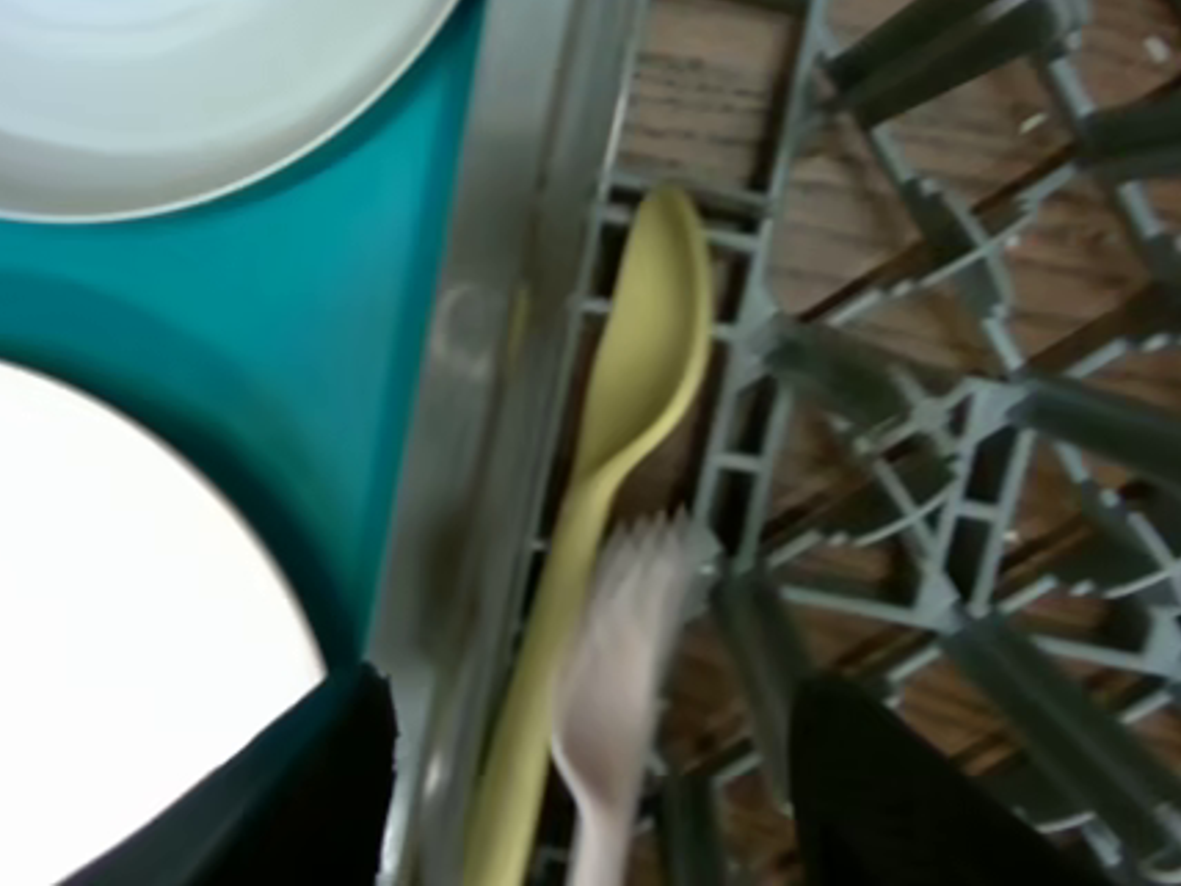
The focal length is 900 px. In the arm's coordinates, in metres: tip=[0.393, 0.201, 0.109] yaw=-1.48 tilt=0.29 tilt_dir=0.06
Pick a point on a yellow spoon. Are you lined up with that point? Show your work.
Yellow spoon: pixel (647, 371)
Where the gripper would land: (585, 504)
Gap right in the picture: about 0.012 m
Gap up in the picture: about 0.027 m
Picture right, in the arm's axes = (cos(yaw), sin(yaw)) = (cos(-1.48), sin(-1.48)) = (0.091, -0.996)
Picture up, in the arm's axes = (-sin(yaw), cos(yaw)) = (0.996, 0.091)
Move = gap right * picture right + gap up * picture up = 0.012 * (0.091, -0.996) + 0.027 * (0.996, 0.091) = (0.028, -0.009) m
Target = tip + move = (0.393, 0.201) + (0.028, -0.009) = (0.421, 0.192) m
Length of the move = sqrt(0.028^2 + (-0.009)^2) = 0.029 m
Lined up (within 0.02 m)? 0.029 >= 0.02, so no
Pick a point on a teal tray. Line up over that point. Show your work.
Teal tray: pixel (230, 316)
Where the gripper would land: (585, 504)
Gap right in the picture: about -0.079 m
Gap up in the picture: about 0.034 m
Picture right, in the arm's axes = (cos(yaw), sin(yaw)) = (cos(-1.48), sin(-1.48)) = (0.091, -0.996)
Picture up, in the arm's axes = (-sin(yaw), cos(yaw)) = (0.996, 0.091)
Move = gap right * picture right + gap up * picture up = -0.079 * (0.091, -0.996) + 0.034 * (0.996, 0.091) = (0.027, 0.082) m
Target = tip + move = (0.393, 0.201) + (0.027, 0.082) = (0.420, 0.283) m
Length of the move = sqrt(0.027^2 + 0.082^2) = 0.086 m
Lined up before moving (within 0.02 m)? 0.086 >= 0.02, so no
